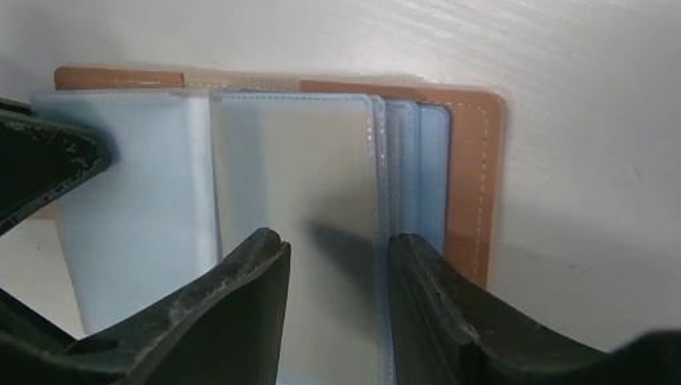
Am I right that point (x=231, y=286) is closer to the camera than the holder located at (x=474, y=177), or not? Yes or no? yes
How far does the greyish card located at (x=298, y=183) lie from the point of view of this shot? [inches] about 6.7 in
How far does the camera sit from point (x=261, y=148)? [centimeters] about 17.2 cm
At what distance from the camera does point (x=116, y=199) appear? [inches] about 7.8 in
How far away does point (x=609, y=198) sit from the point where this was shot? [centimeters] about 14.1 cm
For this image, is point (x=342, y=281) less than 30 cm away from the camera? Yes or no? yes
